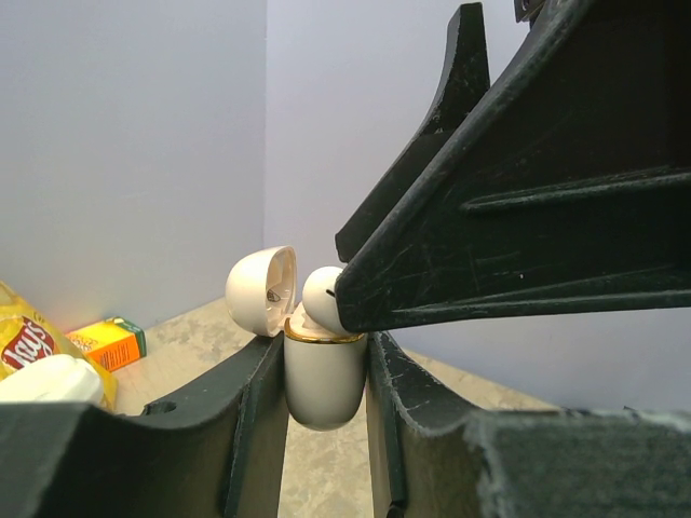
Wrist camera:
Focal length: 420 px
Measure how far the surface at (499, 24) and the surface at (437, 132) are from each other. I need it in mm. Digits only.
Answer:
524
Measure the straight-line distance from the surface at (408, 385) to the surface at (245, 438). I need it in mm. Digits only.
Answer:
34
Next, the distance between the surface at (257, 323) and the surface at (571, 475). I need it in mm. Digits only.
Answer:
86
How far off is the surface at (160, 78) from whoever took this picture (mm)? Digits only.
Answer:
641
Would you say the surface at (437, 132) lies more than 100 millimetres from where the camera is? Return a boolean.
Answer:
true
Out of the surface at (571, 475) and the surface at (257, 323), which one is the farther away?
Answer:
surface at (257, 323)
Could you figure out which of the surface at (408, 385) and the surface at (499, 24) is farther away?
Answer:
surface at (499, 24)
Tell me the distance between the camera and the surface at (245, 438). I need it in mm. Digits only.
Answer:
73
